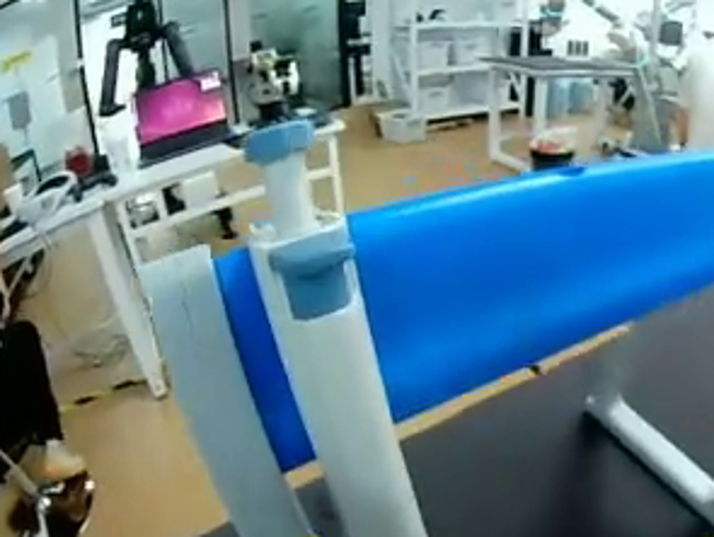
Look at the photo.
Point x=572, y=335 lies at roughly 0.2 meters from the camera.
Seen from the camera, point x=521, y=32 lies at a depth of 4.4 meters.
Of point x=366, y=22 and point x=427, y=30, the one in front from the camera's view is point x=427, y=30.
